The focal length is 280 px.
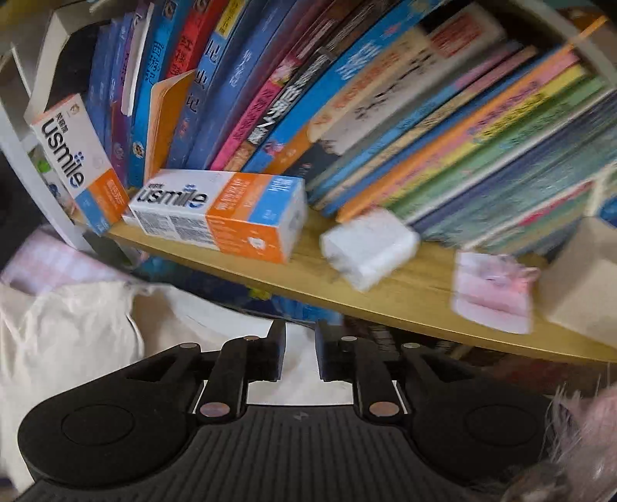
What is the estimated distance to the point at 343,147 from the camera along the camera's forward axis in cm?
19.0

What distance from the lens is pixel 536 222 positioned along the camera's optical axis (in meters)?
0.152

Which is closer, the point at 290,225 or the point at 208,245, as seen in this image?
the point at 290,225

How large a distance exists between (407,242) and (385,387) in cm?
13.5

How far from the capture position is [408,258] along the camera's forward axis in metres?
0.190

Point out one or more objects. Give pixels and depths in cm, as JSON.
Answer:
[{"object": "shirt", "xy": [58, 328], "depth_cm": 21.9}]

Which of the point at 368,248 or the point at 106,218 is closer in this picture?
the point at 368,248

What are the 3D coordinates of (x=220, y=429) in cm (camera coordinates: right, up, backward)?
(-1.6, -3.5, -5.0)

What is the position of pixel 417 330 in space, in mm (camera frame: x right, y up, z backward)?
(75, -46, -168)

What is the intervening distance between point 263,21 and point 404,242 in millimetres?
169

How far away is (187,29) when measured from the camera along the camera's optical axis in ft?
0.484

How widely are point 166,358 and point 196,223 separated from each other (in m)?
0.139

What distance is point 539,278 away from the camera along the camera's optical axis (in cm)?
16.0

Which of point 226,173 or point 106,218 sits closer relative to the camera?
point 226,173

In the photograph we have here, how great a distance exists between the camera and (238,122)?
0.647ft

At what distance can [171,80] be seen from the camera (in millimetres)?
177

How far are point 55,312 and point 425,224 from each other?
37.2 cm

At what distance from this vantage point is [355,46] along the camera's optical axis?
127 mm
